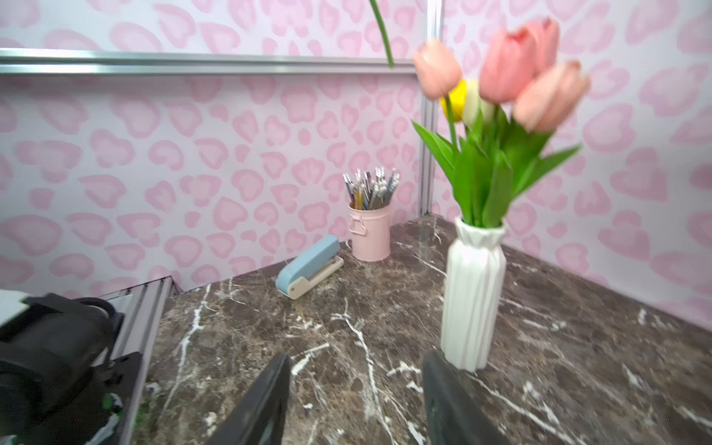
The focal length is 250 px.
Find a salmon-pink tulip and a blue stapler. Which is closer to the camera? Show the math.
Salmon-pink tulip: at (545, 104), depth ≈ 16.4 cm
Blue stapler: at (317, 263), depth ≈ 49.0 cm
Compare the depths: 16.4 < 49.0
Answer: salmon-pink tulip
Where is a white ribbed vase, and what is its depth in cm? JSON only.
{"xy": [475, 257], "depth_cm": 26.0}
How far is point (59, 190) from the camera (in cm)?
43.7
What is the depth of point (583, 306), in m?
0.401
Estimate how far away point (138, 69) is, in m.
0.410
